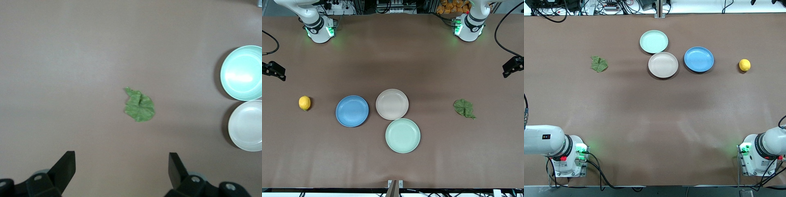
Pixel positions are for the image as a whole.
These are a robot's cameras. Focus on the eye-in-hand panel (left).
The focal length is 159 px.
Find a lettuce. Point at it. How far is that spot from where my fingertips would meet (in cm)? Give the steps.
Where the fingertips would meet: pixel (122, 160), depth: about 16.4 cm
Lettuce: pixel (139, 106), depth: about 61.0 cm
Ahead = object depth - fingertip depth = 61.0 - 16.4 = 44.6 cm
Right of the fingertips: about 3.9 cm
Down from the fingertips: about -4.0 cm
Total distance = sqrt(ahead^2 + right^2 + down^2) = sqrt(44.6^2 + 3.9^2 + (-4.0)^2) = 44.9 cm
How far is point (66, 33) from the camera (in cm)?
59.0
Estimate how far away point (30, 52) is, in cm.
60.0
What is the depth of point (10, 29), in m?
0.592
